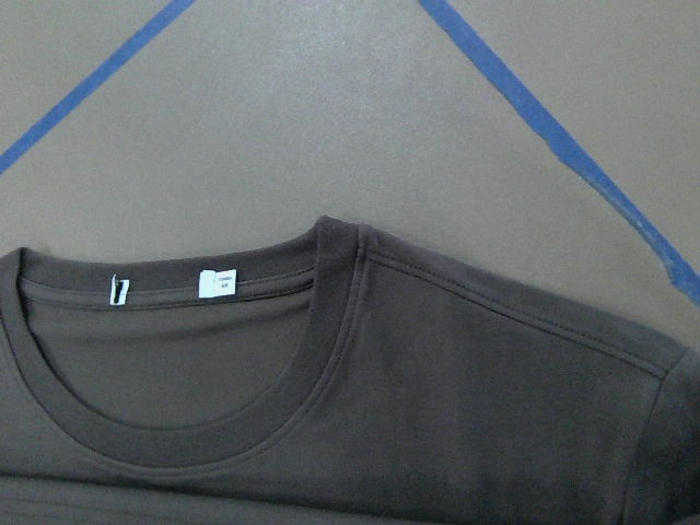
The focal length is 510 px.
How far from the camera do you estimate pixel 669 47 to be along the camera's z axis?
21.2 cm

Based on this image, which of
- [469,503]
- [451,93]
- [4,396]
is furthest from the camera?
[4,396]

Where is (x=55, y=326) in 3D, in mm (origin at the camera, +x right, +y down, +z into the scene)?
(-155, 34, 265)

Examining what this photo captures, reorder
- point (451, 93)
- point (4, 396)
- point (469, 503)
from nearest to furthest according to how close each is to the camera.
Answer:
point (469, 503) → point (451, 93) → point (4, 396)

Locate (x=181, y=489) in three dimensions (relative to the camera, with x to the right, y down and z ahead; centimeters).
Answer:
(-8.0, 10.7, 23.6)

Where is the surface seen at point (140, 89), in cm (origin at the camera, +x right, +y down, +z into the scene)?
(-11.5, -9.3, 27.5)

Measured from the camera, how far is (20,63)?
0.980 ft

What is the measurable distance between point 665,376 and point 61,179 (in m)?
0.307

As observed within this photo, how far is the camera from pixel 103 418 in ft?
0.822

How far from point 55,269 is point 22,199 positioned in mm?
50

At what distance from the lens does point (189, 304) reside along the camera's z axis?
0.817 feet

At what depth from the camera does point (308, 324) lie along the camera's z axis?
23.2cm

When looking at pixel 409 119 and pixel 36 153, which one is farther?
pixel 36 153

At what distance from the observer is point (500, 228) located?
219mm

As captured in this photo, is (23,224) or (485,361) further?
(23,224)

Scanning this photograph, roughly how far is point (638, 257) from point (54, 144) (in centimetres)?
30.1

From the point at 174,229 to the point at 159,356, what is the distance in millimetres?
64

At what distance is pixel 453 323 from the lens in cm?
21.7

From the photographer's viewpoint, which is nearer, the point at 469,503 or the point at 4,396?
the point at 469,503

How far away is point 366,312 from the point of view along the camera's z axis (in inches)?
8.91

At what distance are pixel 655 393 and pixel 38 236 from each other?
1.009ft

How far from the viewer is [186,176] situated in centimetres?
26.0

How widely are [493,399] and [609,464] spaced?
4.8 centimetres
